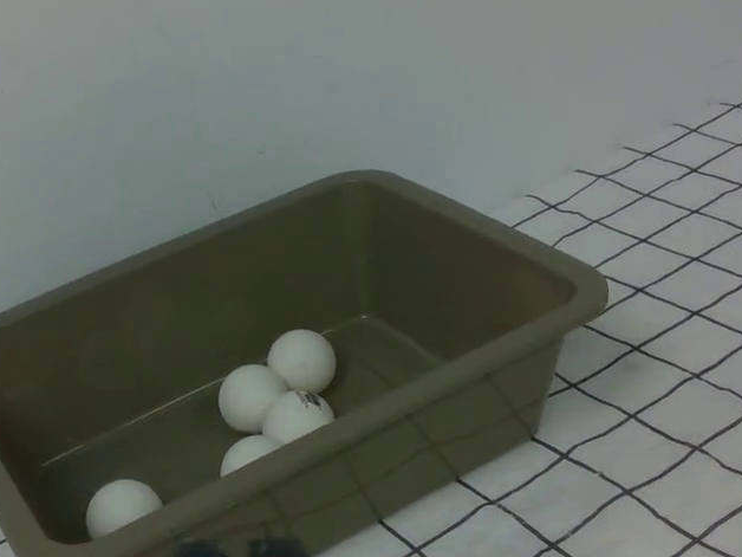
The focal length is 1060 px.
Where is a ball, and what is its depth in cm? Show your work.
Pixel: (300, 358)
Edges: (280, 336), (329, 384)
Size in pixels = √((329 - 280)² + (384 - 336)²) = 69 px
True size ≈ 3.9 cm
Depth = focal length × true size / size in pixels = 1060 × 3.9 / 69 = 59.9 cm
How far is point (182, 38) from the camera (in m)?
0.606
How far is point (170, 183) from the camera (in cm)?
64.3
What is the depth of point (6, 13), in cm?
55.4
